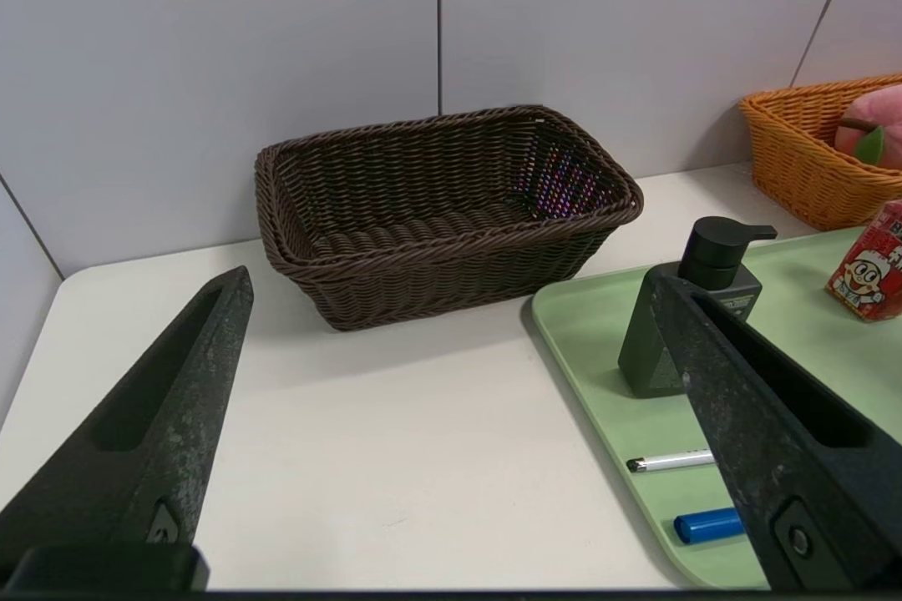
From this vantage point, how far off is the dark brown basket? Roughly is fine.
Roughly 57 centimetres.

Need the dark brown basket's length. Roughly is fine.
Roughly 29 centimetres.

